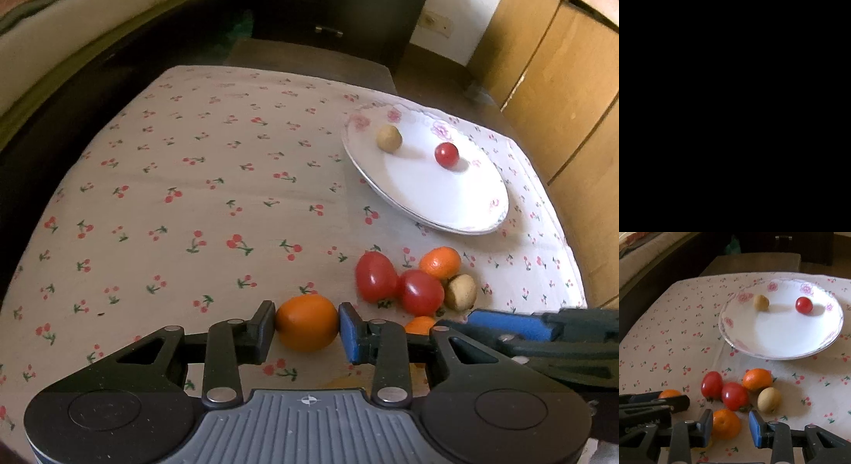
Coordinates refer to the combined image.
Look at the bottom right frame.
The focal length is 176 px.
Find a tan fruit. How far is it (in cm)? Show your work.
Pixel: (768, 397)
Edges: (762, 413), (775, 388)
Size in pixels = sqrt((775 - 762)**2 + (413 - 388)**2) = 28 px
True size ~ 3.1 cm
Depth = focal length * true size / size in pixels = 176 * 3.1 / 28 = 19.5 cm
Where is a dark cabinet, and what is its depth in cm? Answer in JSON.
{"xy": [780, 232], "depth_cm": 69.8}
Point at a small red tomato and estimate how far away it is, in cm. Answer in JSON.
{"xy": [804, 305], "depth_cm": 24.2}
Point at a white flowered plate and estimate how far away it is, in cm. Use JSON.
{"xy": [776, 341], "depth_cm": 24.4}
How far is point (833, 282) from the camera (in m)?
0.286
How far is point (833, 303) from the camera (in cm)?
22.0
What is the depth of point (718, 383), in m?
0.214
